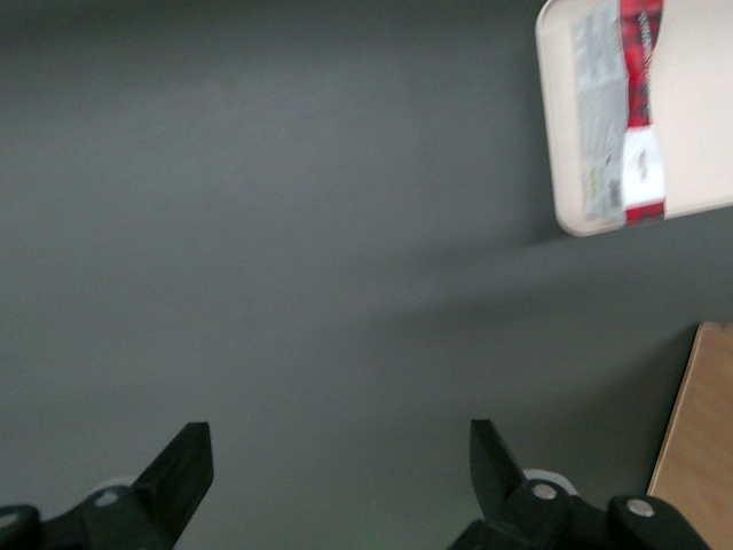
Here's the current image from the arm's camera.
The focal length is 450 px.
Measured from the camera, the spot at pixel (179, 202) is 0.526m away.
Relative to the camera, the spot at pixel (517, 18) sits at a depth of 0.481m.
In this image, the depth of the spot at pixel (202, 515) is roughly 0.633m.
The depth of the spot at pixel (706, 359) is 0.557m.
